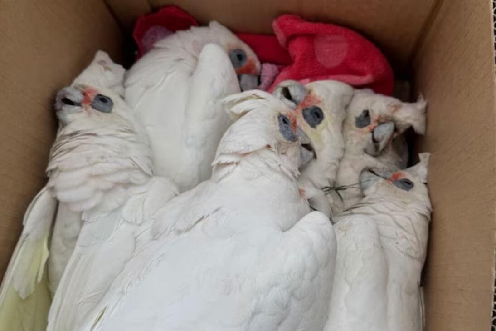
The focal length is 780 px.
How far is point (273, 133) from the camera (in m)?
0.631
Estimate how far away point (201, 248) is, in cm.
57.3
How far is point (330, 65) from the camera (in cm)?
76.7
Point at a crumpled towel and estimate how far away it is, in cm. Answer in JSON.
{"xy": [291, 50], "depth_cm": 76.6}
